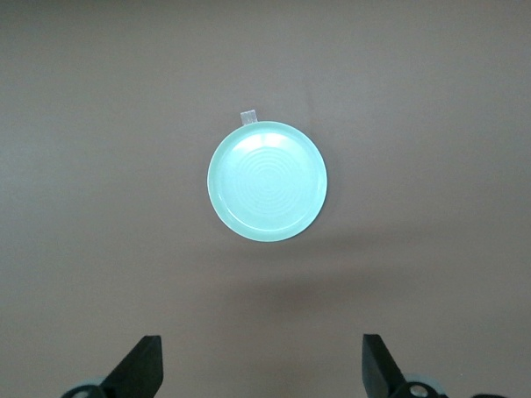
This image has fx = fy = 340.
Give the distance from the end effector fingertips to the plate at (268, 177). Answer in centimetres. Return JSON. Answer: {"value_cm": 38.7}
